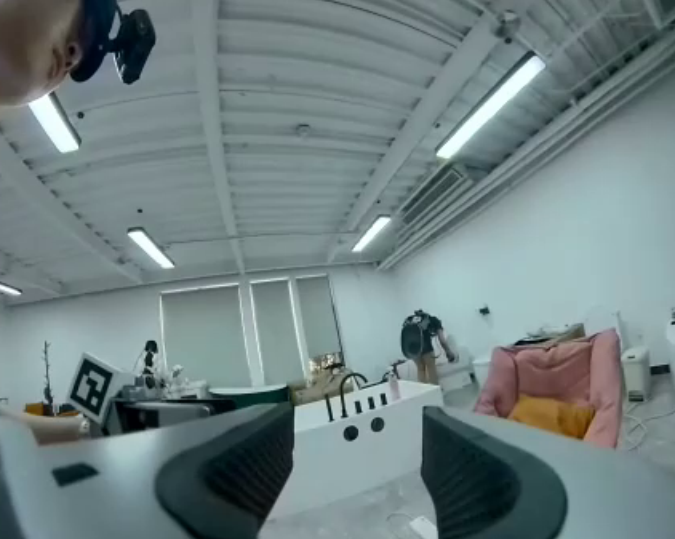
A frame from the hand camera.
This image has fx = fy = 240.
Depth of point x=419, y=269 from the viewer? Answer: 463.2 cm
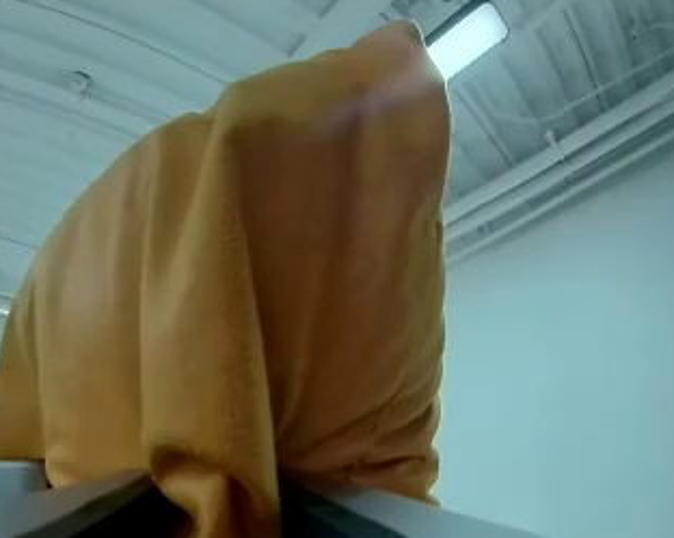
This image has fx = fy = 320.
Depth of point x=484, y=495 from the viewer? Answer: 169.6 cm
